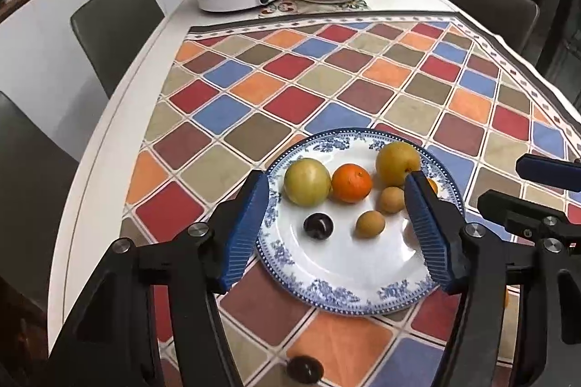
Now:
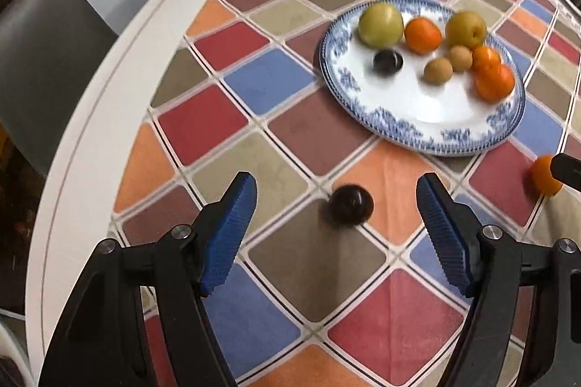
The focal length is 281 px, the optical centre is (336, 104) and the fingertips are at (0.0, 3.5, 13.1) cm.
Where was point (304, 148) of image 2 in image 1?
[256, 324]
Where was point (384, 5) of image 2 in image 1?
[308, 158]
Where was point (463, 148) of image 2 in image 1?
[400, 303]
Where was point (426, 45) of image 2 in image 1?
[355, 195]
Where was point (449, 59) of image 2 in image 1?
[381, 208]
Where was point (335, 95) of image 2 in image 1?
[272, 274]
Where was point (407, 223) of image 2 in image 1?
[357, 372]
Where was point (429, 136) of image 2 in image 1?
[366, 299]
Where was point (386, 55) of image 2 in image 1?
[314, 223]
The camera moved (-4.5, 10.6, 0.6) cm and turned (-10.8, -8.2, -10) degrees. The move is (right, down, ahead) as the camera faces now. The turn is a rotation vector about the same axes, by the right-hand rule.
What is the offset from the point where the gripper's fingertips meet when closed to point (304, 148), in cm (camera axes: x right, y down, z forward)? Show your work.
Match in image 1: (256, 324)
Lens distortion: too large to triangulate
Depth by eye ≈ 21.6 cm
Right of the camera = (x − centre x) × depth / focal length = (304 − 336) × 21.6 / 281 = -2.5 cm
Down from the camera = (y − centre y) × depth / focal length = (148 − 104) × 21.6 / 281 = 3.4 cm
Offset = (right, down, depth) − fingertips = (-2.5, 3.4, 21.6) − (0.0, 3.5, 13.1) = (-2.5, -0.1, 8.5) cm
Between the fingers? no
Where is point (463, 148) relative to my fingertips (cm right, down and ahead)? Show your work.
Match in image 1: (400, 303)
Lens distortion: too large to triangulate
Depth by eye ≈ 20.6 cm
Right of the camera ≈ 10.1 cm
Down from the camera ≈ 3.5 cm
Offset = (right, down, depth) − fingertips = (10.1, 3.5, 20.6) − (0.0, 3.5, 13.1) = (10.1, 0.0, 7.5) cm
Between the fingers? no
